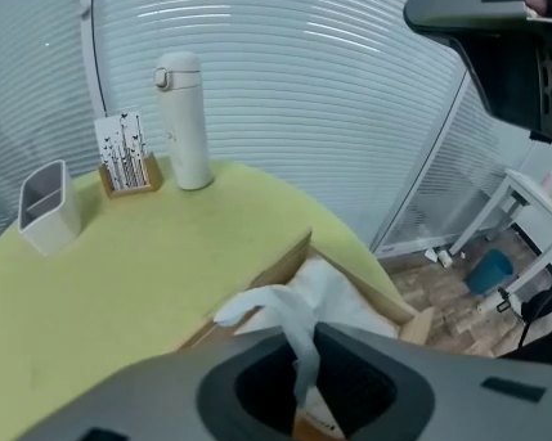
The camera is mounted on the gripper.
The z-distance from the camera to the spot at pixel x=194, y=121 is 10 in.
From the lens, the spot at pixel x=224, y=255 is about 10 in away.
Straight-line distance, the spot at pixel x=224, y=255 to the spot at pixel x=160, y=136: 16 in.
